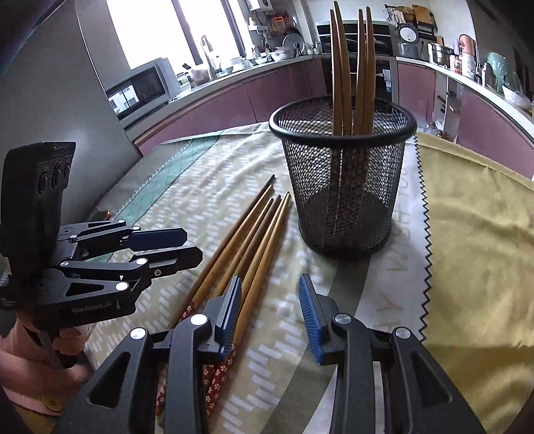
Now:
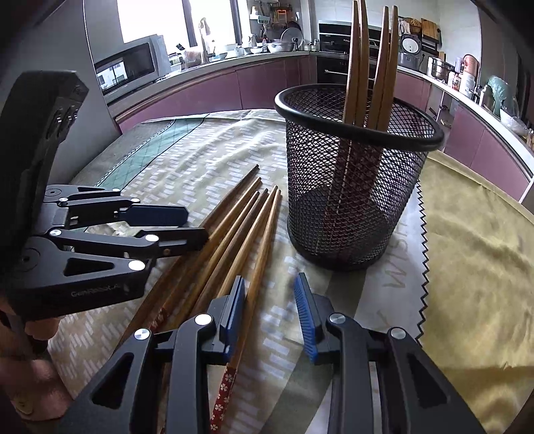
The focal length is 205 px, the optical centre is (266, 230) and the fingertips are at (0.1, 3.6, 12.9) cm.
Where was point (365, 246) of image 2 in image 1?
[366, 235]
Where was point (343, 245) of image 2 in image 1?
[346, 237]
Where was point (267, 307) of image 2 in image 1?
[282, 295]
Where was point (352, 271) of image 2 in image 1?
[356, 259]
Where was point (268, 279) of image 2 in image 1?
[283, 271]
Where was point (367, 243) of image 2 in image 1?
[368, 232]
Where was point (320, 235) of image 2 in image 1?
[324, 231]
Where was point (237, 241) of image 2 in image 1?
[256, 241]
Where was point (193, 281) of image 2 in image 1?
[218, 278]
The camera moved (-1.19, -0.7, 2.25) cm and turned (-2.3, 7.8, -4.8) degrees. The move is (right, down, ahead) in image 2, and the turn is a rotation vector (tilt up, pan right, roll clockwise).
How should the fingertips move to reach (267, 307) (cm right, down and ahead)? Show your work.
In image 1: (282, 295)
Lens distortion: too large to triangulate
Estimated depth ≈ 11.9 cm
Right of the camera ≈ 0.0 cm
Down from the camera ≈ 4.7 cm
From the fingertips = (right, down, depth) - fingertips = (0.0, 4.7, 11.9) - (0.1, 3.6, 12.9) = (-0.1, 1.1, -1.0) cm
Between the fingers? yes
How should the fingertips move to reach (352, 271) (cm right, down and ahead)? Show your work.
In image 1: (356, 259)
Lens distortion: small
Without the rotation = (356, 259) rotated by (2.3, -7.8, 4.8) degrees = (322, 255)
Parallax in x = 322 - 352 = -30 px
Pixels from centre = 322 - 266 = 56 px
Depth = (focal length · move right - pixels from centre · move ahead) / parallax = (205 · (-1.19) - 56 · 2.25) / (-30) = (-243.95 - 126) / (-30) = -369.95 / (-30) = 12.3 cm
Right of the camera ≈ 5.5 cm
Down from the camera ≈ 2.7 cm
From the fingertips = (right, down, depth) - fingertips = (5.5, 2.7, 12.3) - (0.1, 3.6, 12.9) = (5.4, -0.9, -0.6) cm
Between the fingers? no
